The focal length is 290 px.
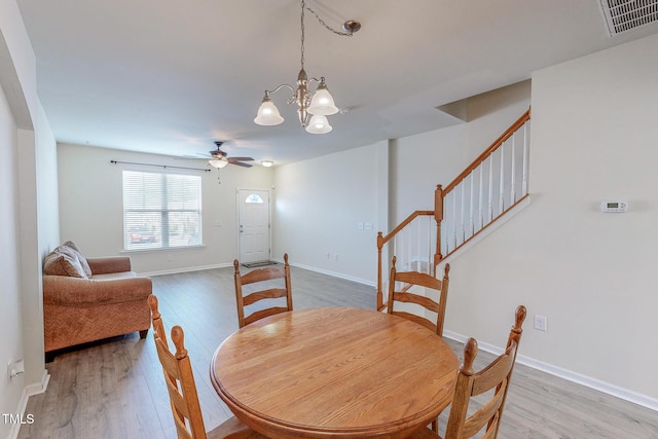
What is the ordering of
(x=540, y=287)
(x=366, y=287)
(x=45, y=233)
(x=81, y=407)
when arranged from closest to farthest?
(x=81, y=407) → (x=540, y=287) → (x=45, y=233) → (x=366, y=287)

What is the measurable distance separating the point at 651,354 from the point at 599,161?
1440 mm

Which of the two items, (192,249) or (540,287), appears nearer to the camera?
(540,287)

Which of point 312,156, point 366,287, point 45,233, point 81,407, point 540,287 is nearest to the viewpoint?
point 81,407

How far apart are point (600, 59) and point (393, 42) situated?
1661 mm

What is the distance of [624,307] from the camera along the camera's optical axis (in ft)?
7.20

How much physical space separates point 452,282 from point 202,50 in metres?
3.18

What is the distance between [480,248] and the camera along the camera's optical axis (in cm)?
296

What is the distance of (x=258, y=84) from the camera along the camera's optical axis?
9.21 feet

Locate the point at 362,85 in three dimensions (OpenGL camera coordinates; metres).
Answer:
(0.32, 1.29, -2.82)

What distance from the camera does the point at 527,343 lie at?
8.70 ft

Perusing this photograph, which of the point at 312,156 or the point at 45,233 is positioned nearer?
the point at 45,233

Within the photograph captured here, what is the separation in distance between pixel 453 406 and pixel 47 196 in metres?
4.76

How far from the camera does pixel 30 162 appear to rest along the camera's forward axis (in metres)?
2.22

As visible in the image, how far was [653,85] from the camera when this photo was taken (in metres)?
2.08

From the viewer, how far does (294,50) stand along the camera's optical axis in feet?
7.31

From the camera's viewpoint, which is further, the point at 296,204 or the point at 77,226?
the point at 296,204

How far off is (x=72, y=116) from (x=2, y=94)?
7.86 ft

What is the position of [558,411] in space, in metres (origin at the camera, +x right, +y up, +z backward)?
(1.59, -1.33, -2.03)

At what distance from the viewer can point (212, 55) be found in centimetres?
229

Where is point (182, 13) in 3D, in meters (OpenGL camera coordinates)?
(-0.91, 1.28, -1.82)

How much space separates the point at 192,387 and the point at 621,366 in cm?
299

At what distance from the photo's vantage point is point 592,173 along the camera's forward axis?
233cm
